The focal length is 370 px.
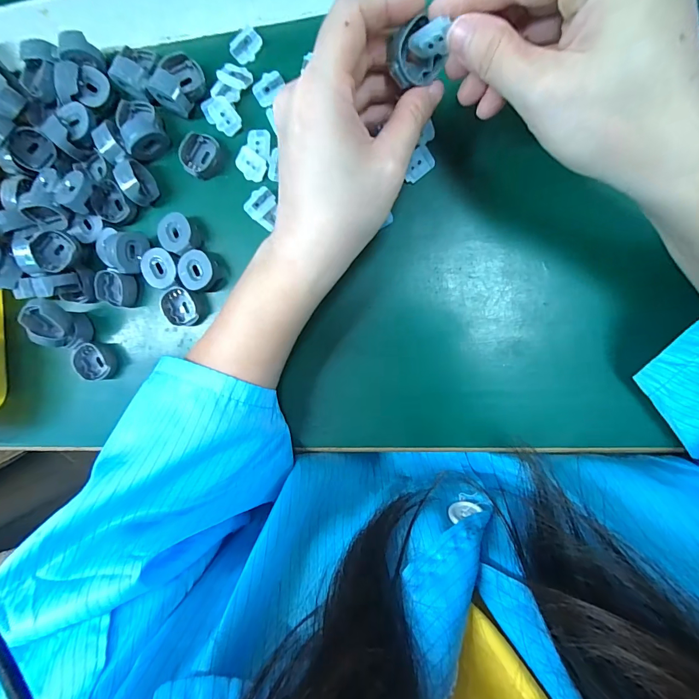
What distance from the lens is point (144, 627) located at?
17.0 cm

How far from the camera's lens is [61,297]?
281mm

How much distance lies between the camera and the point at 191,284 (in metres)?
0.261

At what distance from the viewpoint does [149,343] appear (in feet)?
0.942

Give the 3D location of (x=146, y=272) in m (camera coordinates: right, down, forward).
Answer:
(-0.146, -0.055, 0.269)

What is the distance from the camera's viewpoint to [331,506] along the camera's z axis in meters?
0.244

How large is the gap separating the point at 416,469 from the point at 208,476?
0.479 ft

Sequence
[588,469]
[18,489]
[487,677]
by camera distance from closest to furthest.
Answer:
[487,677] → [588,469] → [18,489]

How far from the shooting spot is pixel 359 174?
17.7 cm

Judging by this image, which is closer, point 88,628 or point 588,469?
point 88,628

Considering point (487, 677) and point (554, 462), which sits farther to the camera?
point (554, 462)

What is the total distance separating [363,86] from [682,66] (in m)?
0.132

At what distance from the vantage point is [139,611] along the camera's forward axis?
0.581ft

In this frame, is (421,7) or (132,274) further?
(132,274)

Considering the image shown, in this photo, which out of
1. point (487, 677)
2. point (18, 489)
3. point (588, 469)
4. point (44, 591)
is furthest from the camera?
point (18, 489)

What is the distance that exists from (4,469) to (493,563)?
16.48 inches

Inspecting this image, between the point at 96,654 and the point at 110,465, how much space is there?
0.083 meters

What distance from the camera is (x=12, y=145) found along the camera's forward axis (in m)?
0.261

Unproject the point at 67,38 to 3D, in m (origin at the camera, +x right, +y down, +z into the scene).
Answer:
(-0.195, -0.215, 0.258)

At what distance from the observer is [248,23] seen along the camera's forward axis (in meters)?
0.257

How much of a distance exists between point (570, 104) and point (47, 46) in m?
0.339

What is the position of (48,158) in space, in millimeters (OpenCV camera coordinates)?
(-221, -140, 275)

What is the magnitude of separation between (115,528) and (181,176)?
24.2 centimetres
